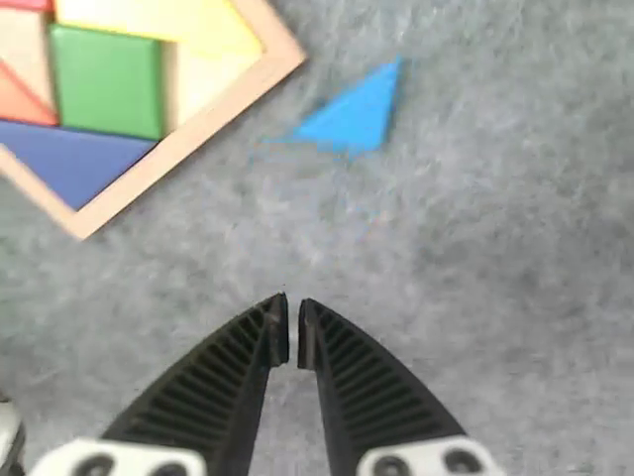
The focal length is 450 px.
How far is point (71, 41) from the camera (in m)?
0.154
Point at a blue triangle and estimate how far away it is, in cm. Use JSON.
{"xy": [347, 118], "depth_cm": 17.4}
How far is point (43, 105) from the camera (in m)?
0.164
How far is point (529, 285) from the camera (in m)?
0.207
